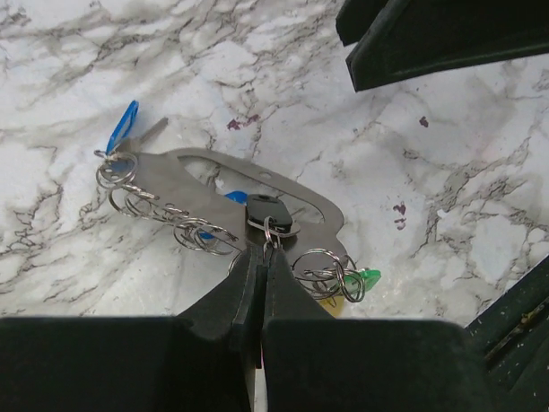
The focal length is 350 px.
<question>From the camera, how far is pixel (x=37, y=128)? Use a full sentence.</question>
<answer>From where the picture was taken, pixel (x=37, y=128) is about 23.4 cm away.</answer>
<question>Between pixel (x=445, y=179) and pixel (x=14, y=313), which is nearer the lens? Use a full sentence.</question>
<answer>Out of pixel (x=14, y=313) and pixel (x=445, y=179), closest to the camera is pixel (x=14, y=313).</answer>
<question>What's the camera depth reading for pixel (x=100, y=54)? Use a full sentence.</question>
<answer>In camera coordinates, pixel (x=100, y=54) has a depth of 25.6 cm.</answer>
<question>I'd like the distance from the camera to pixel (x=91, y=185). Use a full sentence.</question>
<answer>The depth of pixel (x=91, y=185) is 22.9 cm.</answer>
